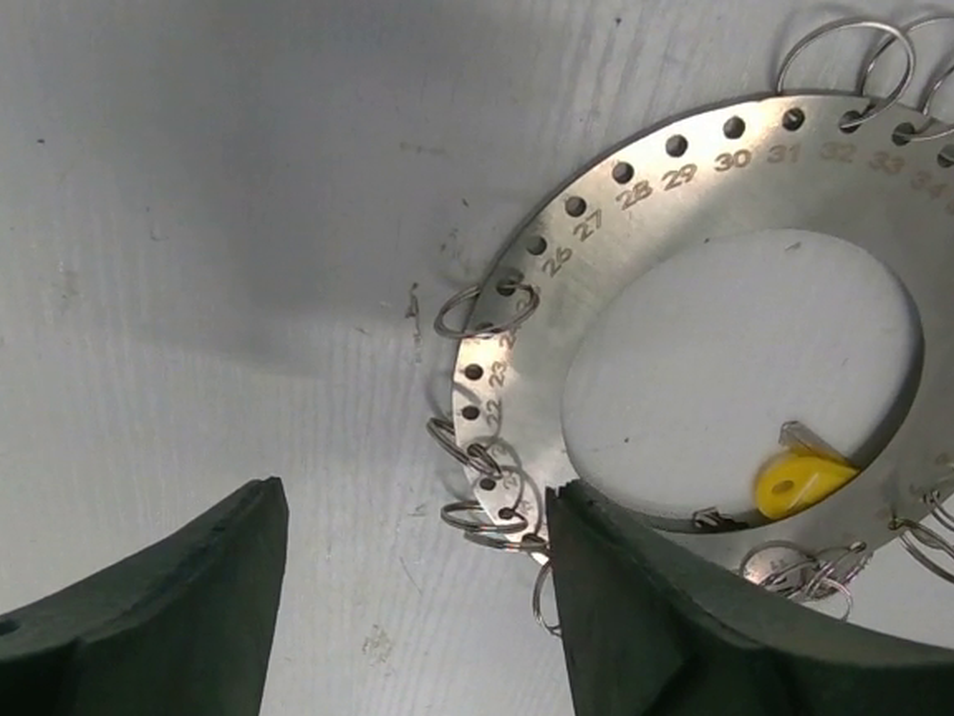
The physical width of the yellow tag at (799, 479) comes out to 0.022 meters.
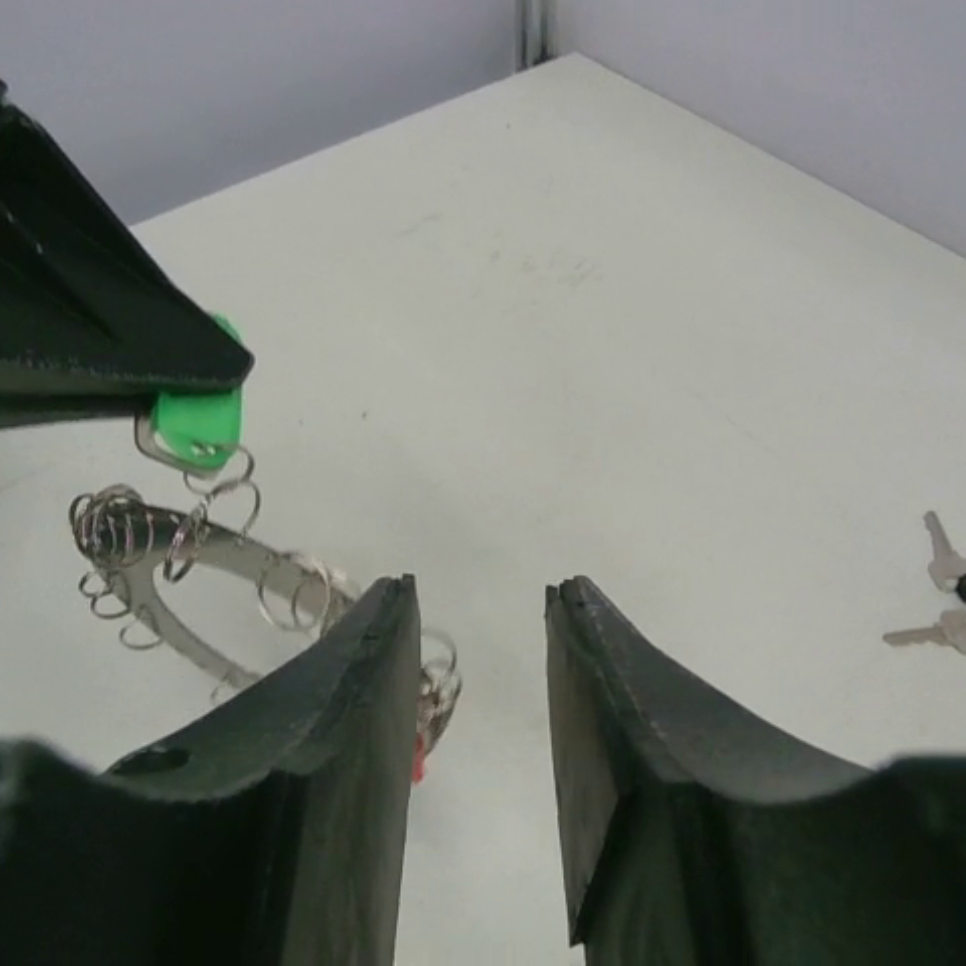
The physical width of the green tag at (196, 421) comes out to 0.021 meters.
